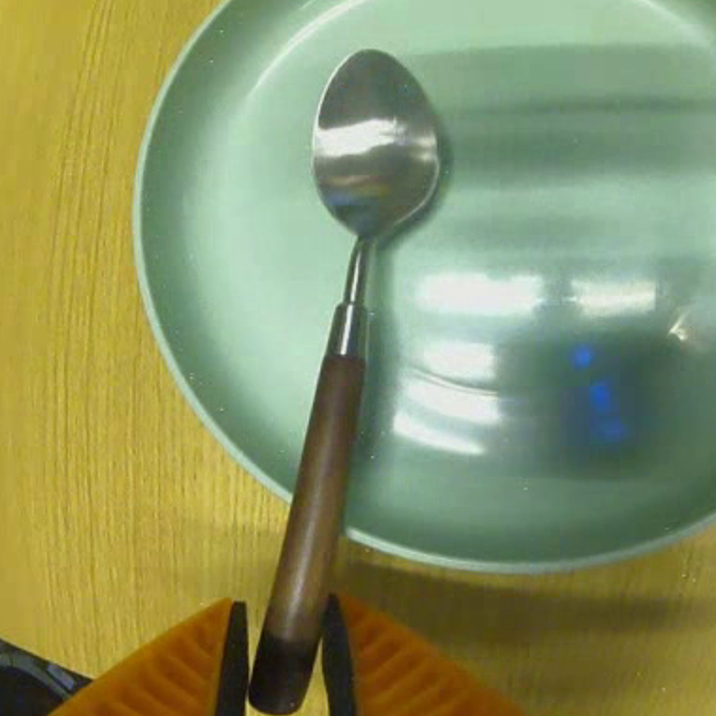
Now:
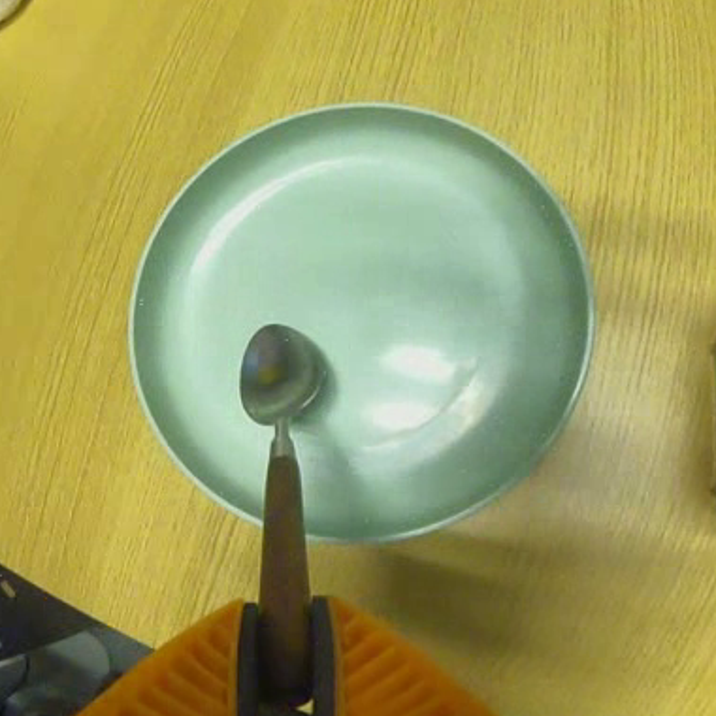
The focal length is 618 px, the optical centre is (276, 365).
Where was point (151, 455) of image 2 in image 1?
[239, 493]
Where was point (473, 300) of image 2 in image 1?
[679, 141]
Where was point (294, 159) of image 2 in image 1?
[329, 0]
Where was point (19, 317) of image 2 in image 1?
out of view
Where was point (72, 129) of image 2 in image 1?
[4, 78]
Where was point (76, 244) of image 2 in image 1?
[42, 212]
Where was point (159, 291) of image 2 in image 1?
[179, 231]
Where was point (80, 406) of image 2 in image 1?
[108, 440]
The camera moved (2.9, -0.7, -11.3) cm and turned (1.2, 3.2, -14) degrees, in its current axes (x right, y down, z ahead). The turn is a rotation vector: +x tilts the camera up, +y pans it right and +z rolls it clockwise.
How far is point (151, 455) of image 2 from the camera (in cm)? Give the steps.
Same point in image 1: (239, 493)
Lens distortion: too large to triangulate
Estimated depth: about 29.6 cm
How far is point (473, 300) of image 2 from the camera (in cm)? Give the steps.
Same point in image 1: (679, 141)
Lens distortion: too large to triangulate
Estimated depth: about 24.6 cm
